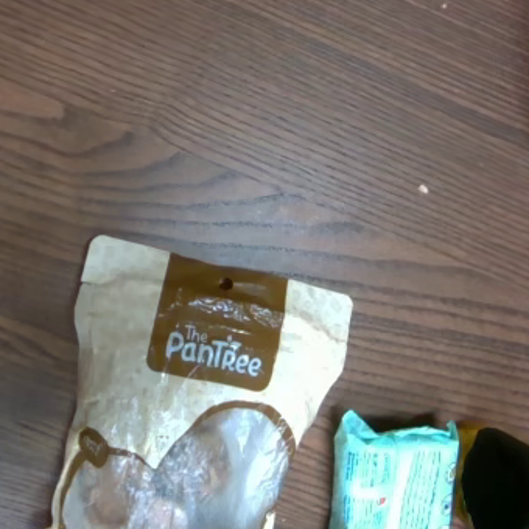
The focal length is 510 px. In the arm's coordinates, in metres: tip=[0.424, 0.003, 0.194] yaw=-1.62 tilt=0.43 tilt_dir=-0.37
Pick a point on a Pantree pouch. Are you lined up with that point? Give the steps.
Pantree pouch: pixel (213, 341)
Where the gripper would land: (146, 326)
Offset right in the picture ≈ 0.035 m
Offset up in the picture ≈ -0.008 m
Picture right, in the arm's axes = (cos(yaw), sin(yaw)) = (cos(-1.62), sin(-1.62)) = (-0.049, -0.999)
Picture up, in the arm's axes = (-sin(yaw), cos(yaw)) = (0.999, -0.049)
Move = offset right × picture right + offset up × picture up = 0.035 × (-0.049, -0.999) + (-0.008) × (0.999, -0.049) = (-0.010, -0.035) m
Target = tip + move = (0.424, 0.003) + (-0.010, -0.035) = (0.414, -0.032) m
Distance to move = √((-0.010)² + (-0.035)²) = 0.036 m
Lined up (within 0.02 m)? 0.036 ≥ 0.02, so no
